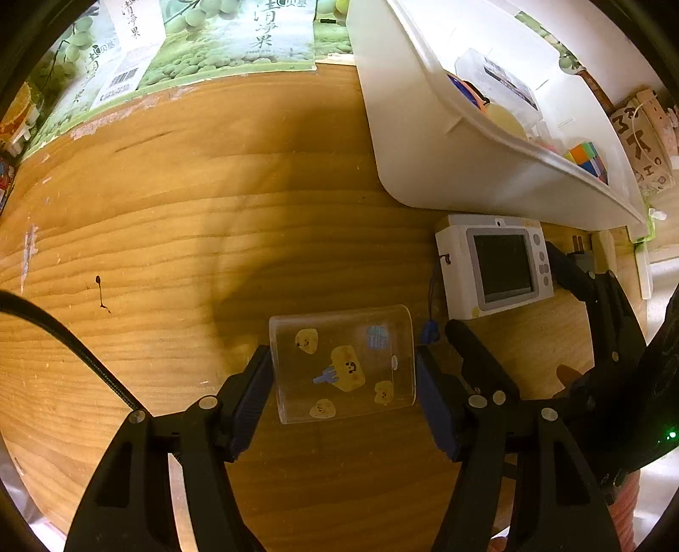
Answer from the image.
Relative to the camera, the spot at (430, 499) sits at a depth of 0.127 m.
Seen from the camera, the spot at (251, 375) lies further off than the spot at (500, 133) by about 0.029 m.
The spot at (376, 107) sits 0.125 m from the camera.
